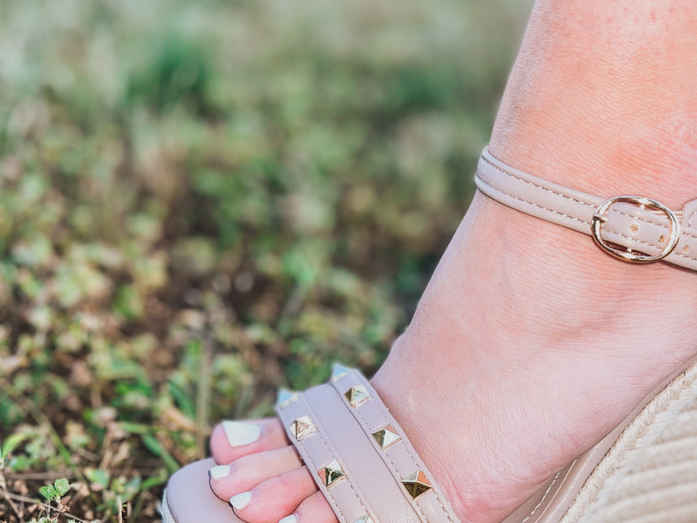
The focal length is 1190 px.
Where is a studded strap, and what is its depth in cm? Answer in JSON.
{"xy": [375, 483], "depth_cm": 37.9}
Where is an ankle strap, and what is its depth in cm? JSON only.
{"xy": [673, 226], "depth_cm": 37.4}
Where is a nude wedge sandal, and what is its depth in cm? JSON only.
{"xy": [585, 498], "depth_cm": 40.4}
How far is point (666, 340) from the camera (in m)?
0.396
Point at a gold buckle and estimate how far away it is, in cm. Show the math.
Pixel: (634, 253)
Endpoints: (592, 224), (678, 236)
Apparent size = √((678 - 592)² + (236 - 224)²) = 87 px
Actual size ≈ 2.7 cm
Depth = focal length · actual size / apparent size = 1190 · 2.7 / 87 = 36.9 cm
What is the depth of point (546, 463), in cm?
40.0
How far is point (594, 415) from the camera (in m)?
0.398
